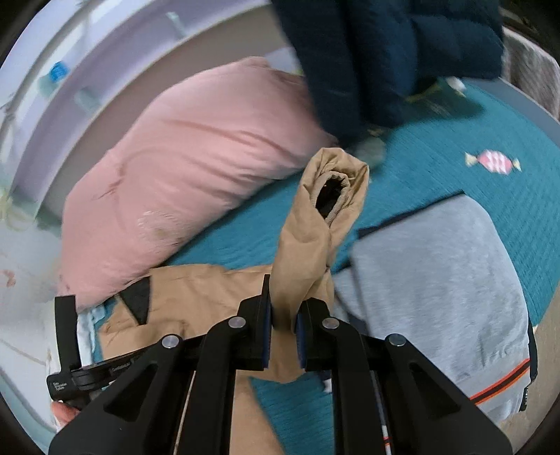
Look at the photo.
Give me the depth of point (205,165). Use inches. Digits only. 13.4
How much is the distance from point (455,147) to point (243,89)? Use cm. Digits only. 46.2
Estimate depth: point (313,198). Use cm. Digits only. 10.3
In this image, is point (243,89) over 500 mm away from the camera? no
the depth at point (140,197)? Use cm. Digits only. 35.7
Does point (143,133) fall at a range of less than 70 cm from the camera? yes
